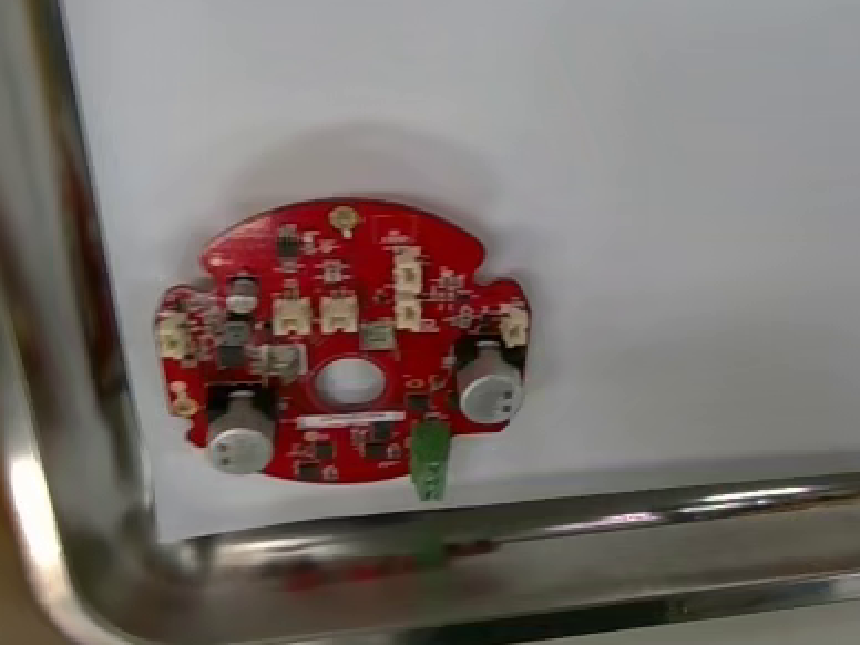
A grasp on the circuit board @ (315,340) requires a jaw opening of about 3.5 in.
